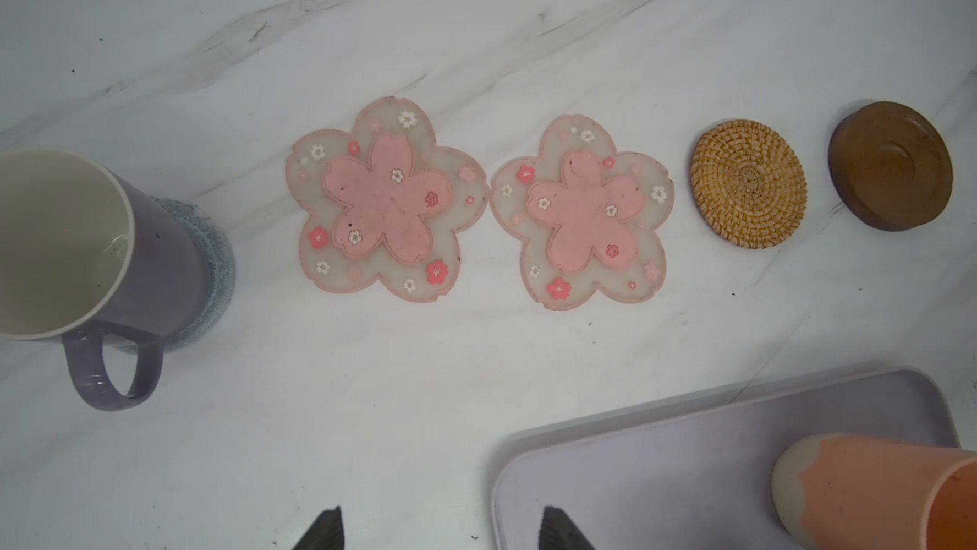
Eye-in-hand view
To move the lavender mug at pixel (61, 257) toward the middle of the image, do I slide it right or left?
Right.
If this photo were printed and then turned round through a half circle, which side would the lavender mug at pixel (61, 257) be on, left or right?
Right.
